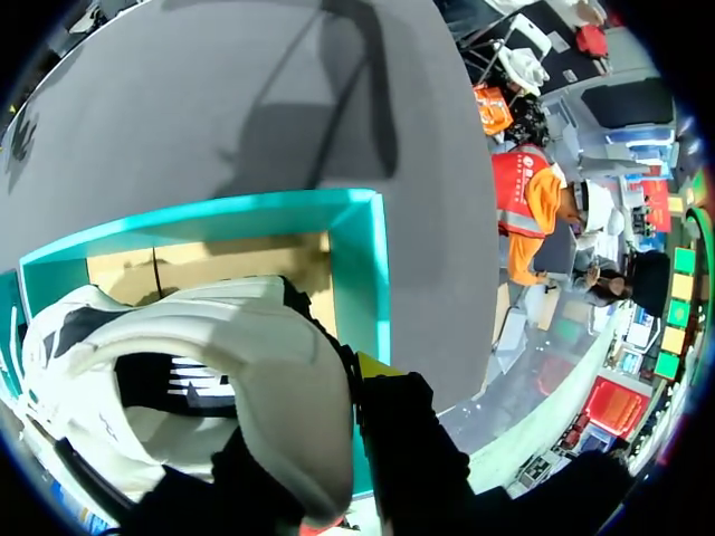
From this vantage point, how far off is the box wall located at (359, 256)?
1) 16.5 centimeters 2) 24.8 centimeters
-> 1
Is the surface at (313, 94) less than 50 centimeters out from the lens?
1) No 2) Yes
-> 2
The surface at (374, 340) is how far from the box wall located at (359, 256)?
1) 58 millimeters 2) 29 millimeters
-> 1
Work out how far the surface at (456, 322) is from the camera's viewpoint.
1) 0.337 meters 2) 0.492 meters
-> 1
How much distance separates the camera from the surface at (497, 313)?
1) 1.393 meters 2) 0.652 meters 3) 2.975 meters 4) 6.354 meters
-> 1
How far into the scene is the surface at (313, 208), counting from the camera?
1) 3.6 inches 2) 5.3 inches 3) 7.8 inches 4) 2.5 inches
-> 2
